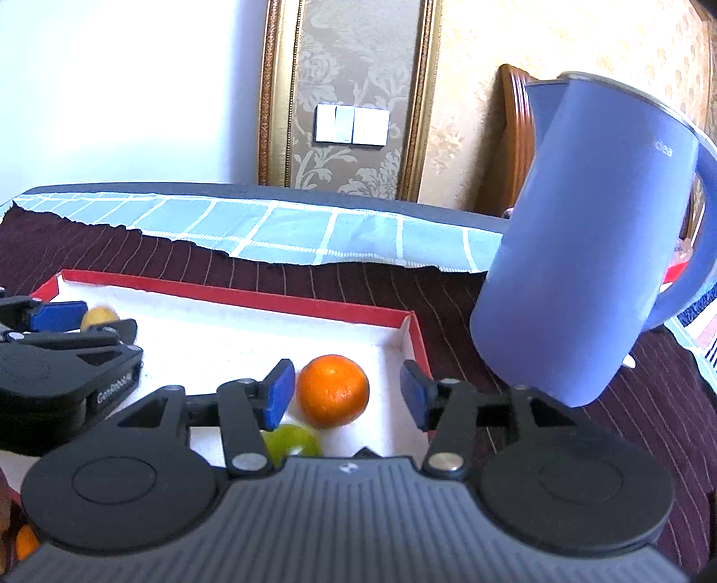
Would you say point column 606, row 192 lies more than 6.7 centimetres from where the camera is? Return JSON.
{"answer": true}
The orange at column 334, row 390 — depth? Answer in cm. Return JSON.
{"answer_cm": 17.2}
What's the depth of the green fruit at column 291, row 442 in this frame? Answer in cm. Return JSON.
{"answer_cm": 12.9}
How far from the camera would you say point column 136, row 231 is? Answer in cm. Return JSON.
{"answer_cm": 35.1}
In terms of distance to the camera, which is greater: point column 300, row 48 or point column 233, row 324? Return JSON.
{"answer": "point column 300, row 48"}
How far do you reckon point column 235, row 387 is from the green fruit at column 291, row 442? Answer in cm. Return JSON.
{"answer_cm": 5.3}
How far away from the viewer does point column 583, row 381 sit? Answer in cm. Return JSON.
{"answer_cm": 19.4}
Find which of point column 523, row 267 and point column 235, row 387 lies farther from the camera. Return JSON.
{"answer": "point column 523, row 267"}
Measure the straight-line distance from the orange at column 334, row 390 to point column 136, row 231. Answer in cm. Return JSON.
{"answer_cm": 33.4}
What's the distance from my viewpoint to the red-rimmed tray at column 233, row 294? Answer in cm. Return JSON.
{"answer_cm": 23.3}
